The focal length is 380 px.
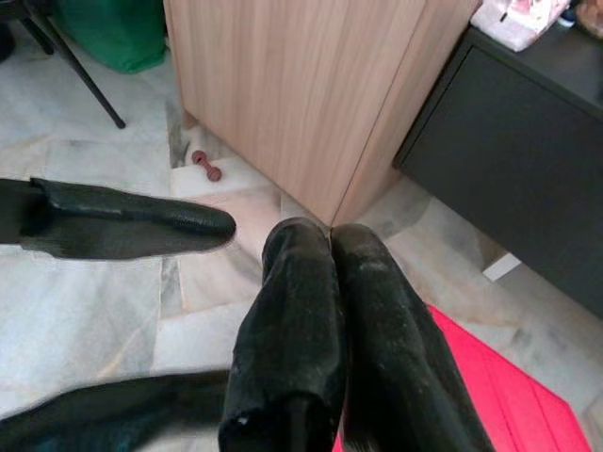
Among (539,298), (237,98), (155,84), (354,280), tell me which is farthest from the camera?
(155,84)

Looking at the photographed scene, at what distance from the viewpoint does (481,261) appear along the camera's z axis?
865 mm

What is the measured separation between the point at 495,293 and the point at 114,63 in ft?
3.638

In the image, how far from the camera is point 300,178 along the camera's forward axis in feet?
2.389

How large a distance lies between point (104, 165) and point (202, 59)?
34.3 cm

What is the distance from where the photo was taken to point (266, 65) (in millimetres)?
605

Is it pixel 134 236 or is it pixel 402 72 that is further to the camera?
pixel 402 72

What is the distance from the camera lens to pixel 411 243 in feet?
2.811

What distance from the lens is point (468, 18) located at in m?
0.499

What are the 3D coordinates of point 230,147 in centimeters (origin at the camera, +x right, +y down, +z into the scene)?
(-15.8, -16.6, 85.1)

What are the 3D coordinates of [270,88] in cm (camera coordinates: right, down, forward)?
(-5.0, -22.0, 63.2)

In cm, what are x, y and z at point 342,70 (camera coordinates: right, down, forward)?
(5.6, -20.5, 51.4)

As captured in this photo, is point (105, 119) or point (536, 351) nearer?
point (536, 351)

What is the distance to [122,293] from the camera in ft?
2.358

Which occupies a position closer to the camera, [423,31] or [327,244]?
[327,244]

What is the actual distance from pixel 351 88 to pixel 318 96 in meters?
0.067

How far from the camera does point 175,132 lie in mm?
938

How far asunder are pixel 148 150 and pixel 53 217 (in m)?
0.863

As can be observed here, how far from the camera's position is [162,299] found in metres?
0.724

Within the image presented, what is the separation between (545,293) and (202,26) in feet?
2.914

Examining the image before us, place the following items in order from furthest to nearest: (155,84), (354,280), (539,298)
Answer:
(155,84)
(539,298)
(354,280)

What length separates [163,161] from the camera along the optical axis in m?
0.885

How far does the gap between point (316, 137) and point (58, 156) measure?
2.013 ft
